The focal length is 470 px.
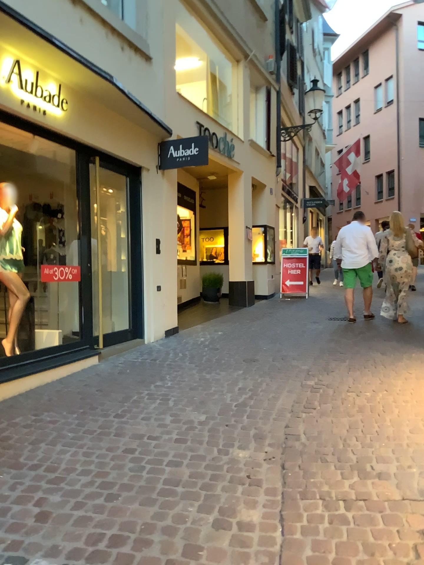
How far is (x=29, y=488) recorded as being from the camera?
97.8 inches

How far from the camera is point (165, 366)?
492 cm

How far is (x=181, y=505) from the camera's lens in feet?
7.64

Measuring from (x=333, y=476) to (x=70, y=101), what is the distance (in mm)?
3987

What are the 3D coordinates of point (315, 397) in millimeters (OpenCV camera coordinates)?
(859, 993, 3852)

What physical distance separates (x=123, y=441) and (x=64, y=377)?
64.1 inches

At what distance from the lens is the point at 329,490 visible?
7.99ft

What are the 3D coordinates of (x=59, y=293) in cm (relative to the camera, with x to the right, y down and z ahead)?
(-158, 18, 489)

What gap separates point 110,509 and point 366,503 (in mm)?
1248

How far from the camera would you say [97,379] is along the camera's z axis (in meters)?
4.43

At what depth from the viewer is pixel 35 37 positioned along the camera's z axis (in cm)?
370

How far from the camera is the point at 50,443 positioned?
3014 mm

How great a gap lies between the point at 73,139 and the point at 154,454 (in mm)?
3204

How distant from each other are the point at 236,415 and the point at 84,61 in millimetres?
3287

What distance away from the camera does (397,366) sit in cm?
452

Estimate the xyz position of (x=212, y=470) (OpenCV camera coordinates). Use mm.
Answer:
(5, 1106, 2676)

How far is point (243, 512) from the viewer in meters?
2.27

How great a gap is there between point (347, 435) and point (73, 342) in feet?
9.98
